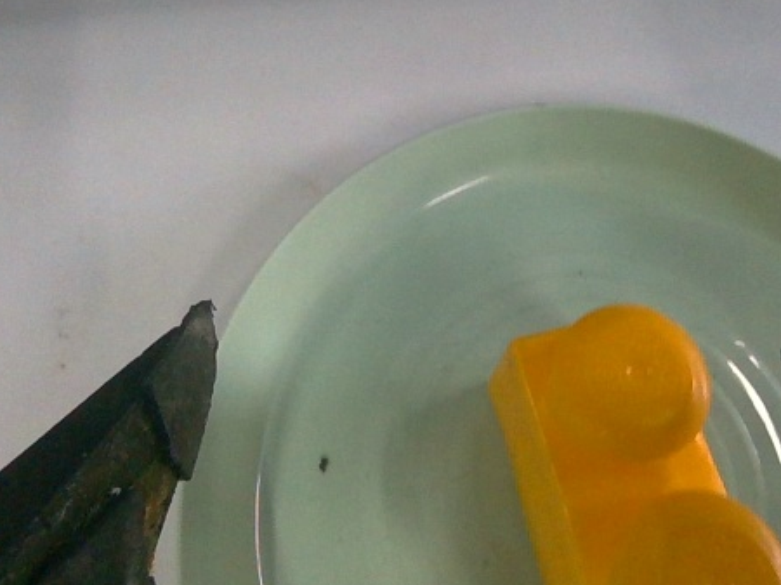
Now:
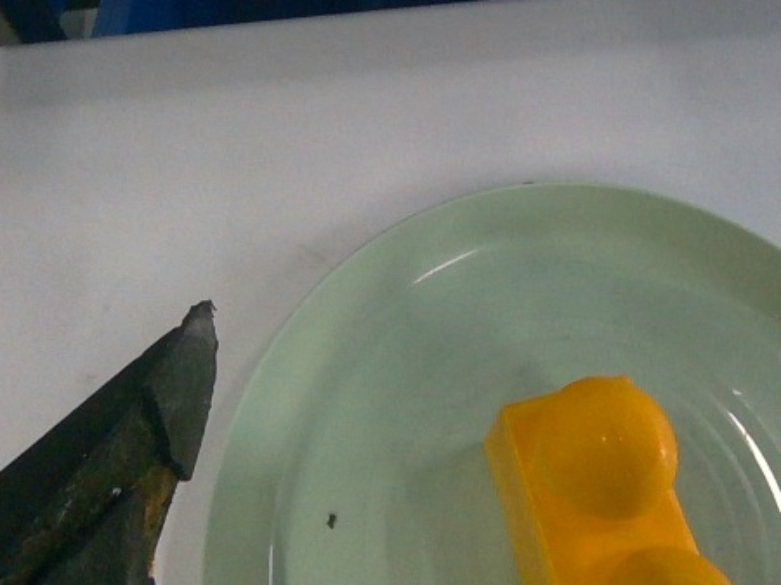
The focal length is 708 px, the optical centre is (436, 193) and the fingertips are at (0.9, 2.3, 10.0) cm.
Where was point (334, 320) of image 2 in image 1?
[326, 251]
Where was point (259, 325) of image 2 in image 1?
[246, 256]
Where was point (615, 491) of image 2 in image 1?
[638, 430]
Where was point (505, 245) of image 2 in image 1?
[512, 174]
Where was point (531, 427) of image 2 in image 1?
[544, 363]
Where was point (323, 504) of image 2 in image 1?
[315, 446]
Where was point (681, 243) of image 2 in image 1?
[700, 173]
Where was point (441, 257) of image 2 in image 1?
[443, 187]
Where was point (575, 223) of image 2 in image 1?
[587, 150]
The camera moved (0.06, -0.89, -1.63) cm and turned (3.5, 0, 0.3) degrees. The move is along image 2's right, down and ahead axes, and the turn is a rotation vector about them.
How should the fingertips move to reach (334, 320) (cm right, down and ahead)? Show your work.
In image 1: (326, 251)
Lens distortion: small
Without the rotation = (326, 251) rotated by (-3.5, 0, -0.3) degrees = (326, 295)
Disparity in y = 295 - 320 = -25 px
Pixels from centre = 295 - 193 = 102 px
Depth = (focal length * move down - pixels from centre * move ahead) / disparity = (708 * (-0.89) - 102 * (-1.63)) / (-25) = (-630.12 - (-166.26)) / (-25) = -463.86 / (-25) = 18.6 cm
Right of the camera = (x - centre x) * depth / focal length = (334 - 436) * 18.6 / 708 = -2.7 cm
Down from the camera = (y - centre y) * depth / focal length = (320 - 193) * 18.6 / 708 = 3.3 cm
Offset = (right, down, depth) - fingertips = (-2.7, 3.3, 18.6) - (0.9, 2.3, 10.0) = (-3.6, 1.0, 8.6) cm
Would closing now pinch that exact spot? no
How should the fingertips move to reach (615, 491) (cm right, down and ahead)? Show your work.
In image 1: (638, 430)
Lens distortion: small
Without the rotation = (638, 430) rotated by (-3.5, 0, -0.3) degrees = (644, 478)
Disparity in x = 644 - 615 = 29 px
Pixels from centre = 644 - 436 = 208 px
Depth = (focal length * move right - pixels from centre * move ahead) / disparity = (708 * 0.06 - 208 * (-1.63)) / 29 = (42.48 - (-339.04)) / 29 = 381.52 / 29 = 13.2 cm
Right of the camera = (x - centre x) * depth / focal length = (615 - 436) * 13.2 / 708 = 3.3 cm
Down from the camera = (y - centre y) * depth / focal length = (491 - 193) * 13.2 / 708 = 5.6 cm
Offset = (right, down, depth) - fingertips = (3.3, 5.6, 13.2) - (0.9, 2.3, 10.0) = (2.4, 3.3, 3.2) cm
Would closing now pinch that exact spot? no
